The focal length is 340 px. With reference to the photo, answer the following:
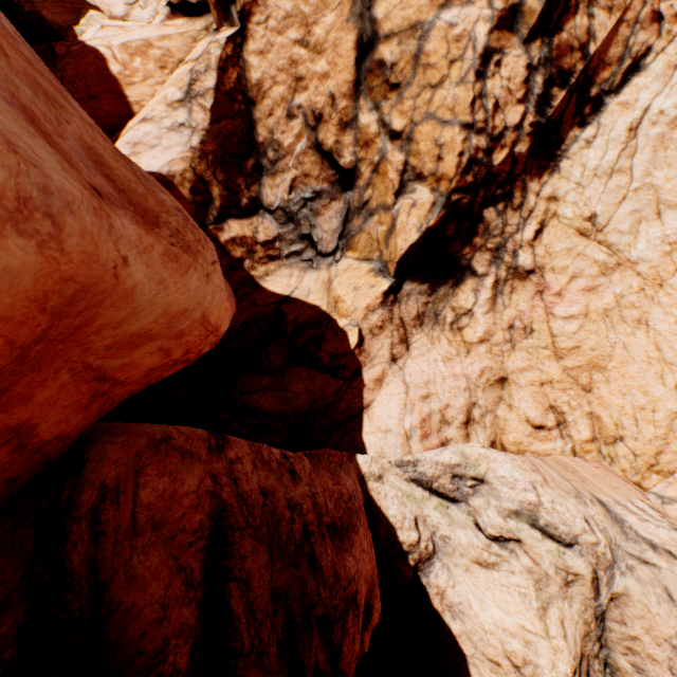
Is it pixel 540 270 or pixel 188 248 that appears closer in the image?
pixel 188 248

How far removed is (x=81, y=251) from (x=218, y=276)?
364 cm

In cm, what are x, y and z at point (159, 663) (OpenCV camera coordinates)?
(-243, 441, 459)

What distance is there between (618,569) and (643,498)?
3.14 metres

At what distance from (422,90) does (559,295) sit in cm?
906

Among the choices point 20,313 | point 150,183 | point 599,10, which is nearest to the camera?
point 20,313

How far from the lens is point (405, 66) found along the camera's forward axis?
1190 cm

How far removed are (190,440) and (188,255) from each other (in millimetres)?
4211

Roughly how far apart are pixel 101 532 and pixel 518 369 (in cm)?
1329

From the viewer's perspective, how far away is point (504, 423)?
12.9 m

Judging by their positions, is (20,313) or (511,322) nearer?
(20,313)

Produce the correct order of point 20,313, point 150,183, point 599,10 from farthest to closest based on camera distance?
point 599,10 → point 150,183 → point 20,313

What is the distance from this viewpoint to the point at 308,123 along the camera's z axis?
14.2 meters

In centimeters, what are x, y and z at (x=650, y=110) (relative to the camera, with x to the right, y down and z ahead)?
(1173, -858, 1274)

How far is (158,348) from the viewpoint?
19.9ft

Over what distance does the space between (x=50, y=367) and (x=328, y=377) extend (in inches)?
326

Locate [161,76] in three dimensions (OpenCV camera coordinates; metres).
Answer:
(-8.46, -12.51, 16.17)

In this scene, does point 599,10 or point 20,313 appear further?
point 599,10

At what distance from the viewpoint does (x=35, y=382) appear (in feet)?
13.5

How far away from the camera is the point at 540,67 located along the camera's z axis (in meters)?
11.8

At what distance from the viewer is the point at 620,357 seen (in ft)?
42.2

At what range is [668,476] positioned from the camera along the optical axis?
12281mm

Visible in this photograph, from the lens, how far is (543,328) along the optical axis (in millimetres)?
13188
